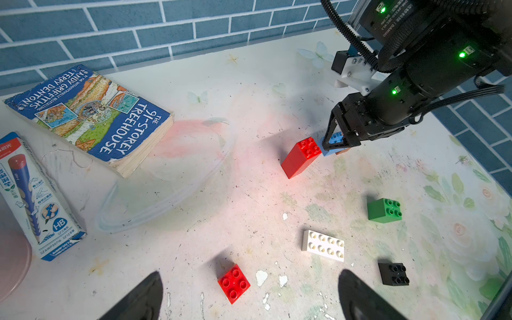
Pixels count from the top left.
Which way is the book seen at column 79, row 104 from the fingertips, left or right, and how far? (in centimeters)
28.2 cm left

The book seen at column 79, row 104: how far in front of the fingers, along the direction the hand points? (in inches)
9.8 in

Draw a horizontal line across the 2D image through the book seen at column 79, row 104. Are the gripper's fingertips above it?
no

